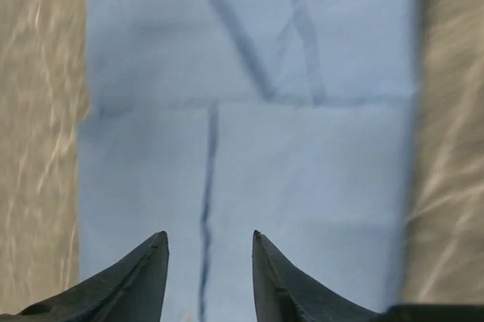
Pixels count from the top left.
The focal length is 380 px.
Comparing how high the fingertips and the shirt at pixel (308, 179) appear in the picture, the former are lower.
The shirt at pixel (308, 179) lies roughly 0.10 m from the fingertips.
